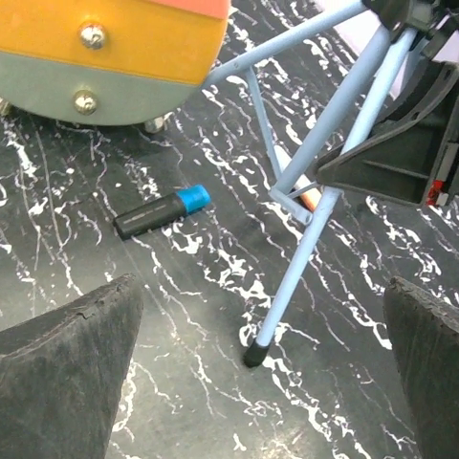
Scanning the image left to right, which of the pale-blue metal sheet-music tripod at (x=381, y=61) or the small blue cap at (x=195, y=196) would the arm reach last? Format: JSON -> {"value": "the pale-blue metal sheet-music tripod"}
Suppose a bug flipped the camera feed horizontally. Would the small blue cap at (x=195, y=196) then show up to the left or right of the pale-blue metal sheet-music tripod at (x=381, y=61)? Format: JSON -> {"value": "right"}
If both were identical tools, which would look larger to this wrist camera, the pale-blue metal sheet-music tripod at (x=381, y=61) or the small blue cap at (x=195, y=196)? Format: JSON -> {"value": "the pale-blue metal sheet-music tripod"}
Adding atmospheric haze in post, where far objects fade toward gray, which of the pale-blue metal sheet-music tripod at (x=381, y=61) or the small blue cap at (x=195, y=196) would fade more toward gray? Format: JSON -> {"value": "the small blue cap"}
